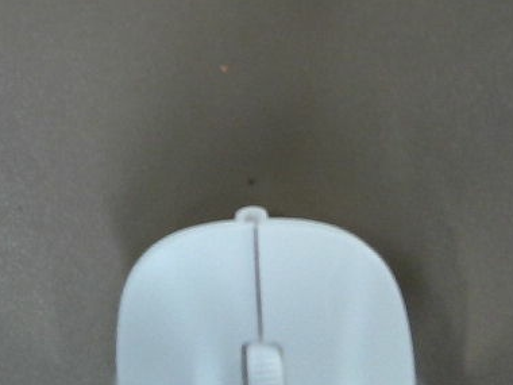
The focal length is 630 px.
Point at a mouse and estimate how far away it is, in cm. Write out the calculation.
Pixel: (262, 322)
Edge pixels: (118, 318), (407, 318)
Size in pixels = 407 - 118 = 289 px
Physical size: about 5.2 cm
Depth = focal length * physical size / size in pixels = 630 * 5.2 / 289 = 11.3 cm
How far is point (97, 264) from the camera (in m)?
0.145
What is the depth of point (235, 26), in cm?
12.4
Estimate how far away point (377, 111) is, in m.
0.129
